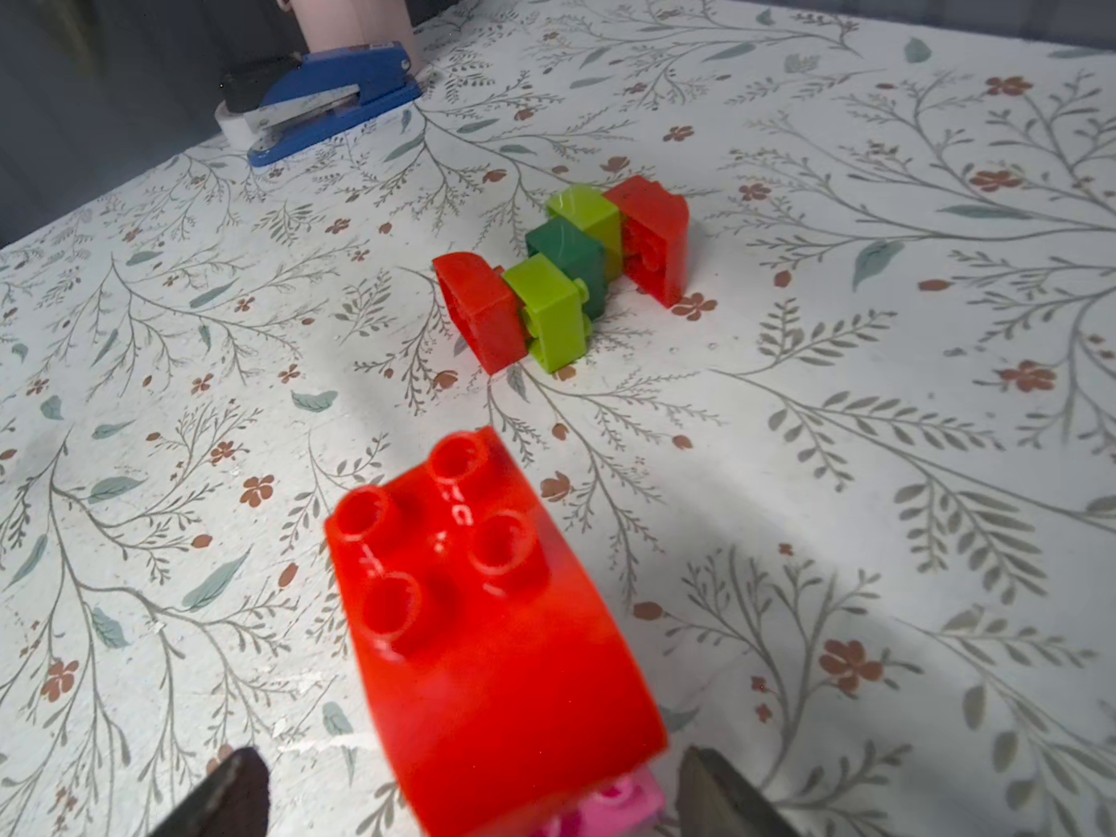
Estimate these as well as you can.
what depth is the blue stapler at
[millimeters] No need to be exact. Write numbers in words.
Four hundred thirty-five millimetres
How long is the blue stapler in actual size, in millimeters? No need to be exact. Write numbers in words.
One hundred forty millimetres
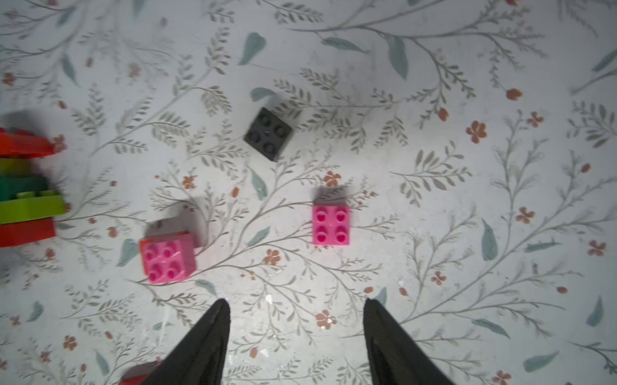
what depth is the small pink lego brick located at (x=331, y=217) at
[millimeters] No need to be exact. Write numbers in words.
One hundred eighty-four millimetres
